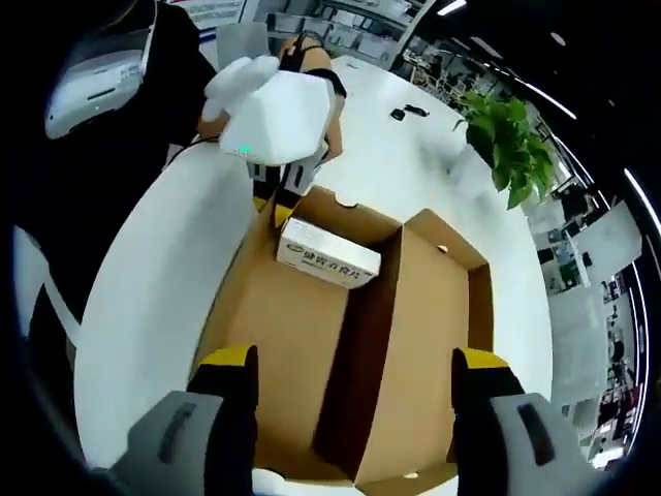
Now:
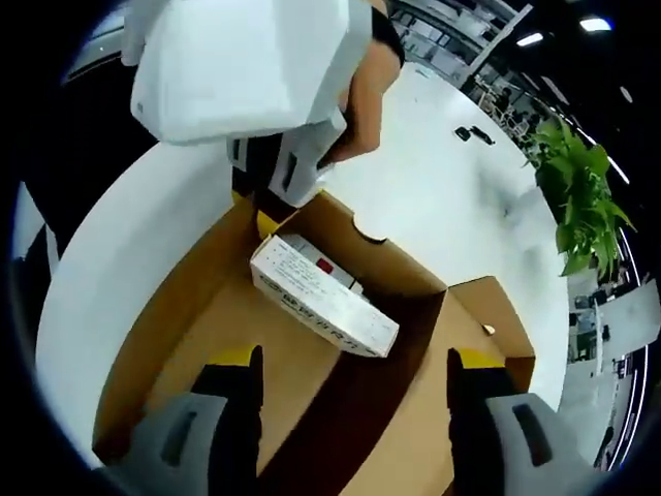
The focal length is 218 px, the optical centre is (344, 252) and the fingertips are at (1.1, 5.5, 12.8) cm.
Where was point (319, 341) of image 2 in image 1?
[332, 286]
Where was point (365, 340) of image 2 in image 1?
[363, 265]
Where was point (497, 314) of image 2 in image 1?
[442, 235]
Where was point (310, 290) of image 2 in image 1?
[321, 242]
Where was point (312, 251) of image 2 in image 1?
[311, 226]
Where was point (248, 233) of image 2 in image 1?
[269, 225]
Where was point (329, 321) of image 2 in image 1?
[338, 258]
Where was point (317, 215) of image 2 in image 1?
[311, 201]
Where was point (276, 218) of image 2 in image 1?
[290, 206]
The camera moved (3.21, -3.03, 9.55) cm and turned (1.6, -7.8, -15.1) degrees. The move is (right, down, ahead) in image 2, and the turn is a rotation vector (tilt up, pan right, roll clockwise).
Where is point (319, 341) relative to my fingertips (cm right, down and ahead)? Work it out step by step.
In image 1: (332, 286)
Lens distortion: too large to triangulate
Estimated depth ~ 18.9 cm
Right of the camera ~ -2.3 cm
Down from the camera ~ 8.3 cm
From the fingertips = (right, down, depth) - fingertips = (-2.3, 8.3, 18.9) - (1.1, 5.5, 12.8) = (-3.4, 2.8, 6.1) cm
Between the fingers? no
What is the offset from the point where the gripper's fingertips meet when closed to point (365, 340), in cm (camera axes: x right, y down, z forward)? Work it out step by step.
In image 1: (363, 265)
Lens distortion: too large to triangulate
Estimated depth ~ 14.0 cm
Right of the camera ~ 1.4 cm
Down from the camera ~ 6.0 cm
From the fingertips = (right, down, depth) - fingertips = (1.4, 6.0, 14.0) - (1.1, 5.5, 12.8) = (0.3, 0.5, 1.2) cm
Between the fingers? maybe
